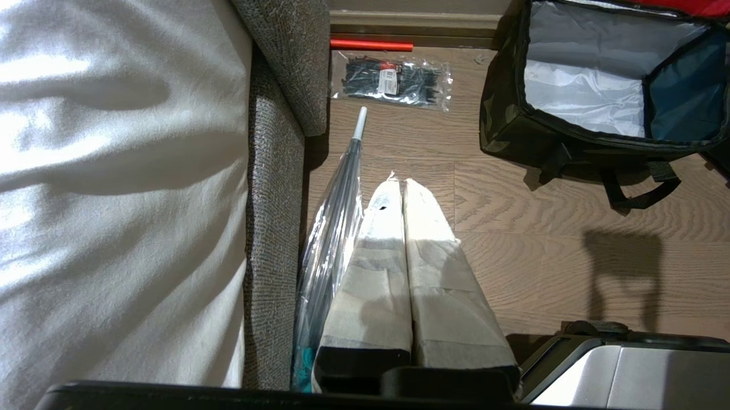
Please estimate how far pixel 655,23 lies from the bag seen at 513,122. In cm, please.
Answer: ~27.3 cm
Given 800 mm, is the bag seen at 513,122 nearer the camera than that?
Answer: Yes
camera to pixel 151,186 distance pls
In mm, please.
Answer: Depth: 196 mm.
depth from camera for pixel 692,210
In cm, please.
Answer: About 66.4 cm from the camera.
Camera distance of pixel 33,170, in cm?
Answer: Looks like 14.8 cm.
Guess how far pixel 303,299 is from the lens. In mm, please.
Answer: Estimated at 588 mm.
